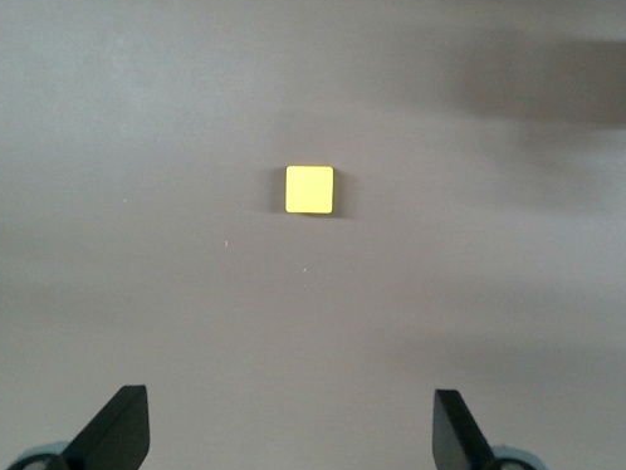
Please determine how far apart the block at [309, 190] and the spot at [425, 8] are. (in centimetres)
~24.7 cm
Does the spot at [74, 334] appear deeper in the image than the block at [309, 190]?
yes
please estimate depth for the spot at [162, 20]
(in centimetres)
~55.4 cm
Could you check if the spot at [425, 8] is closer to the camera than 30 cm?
no
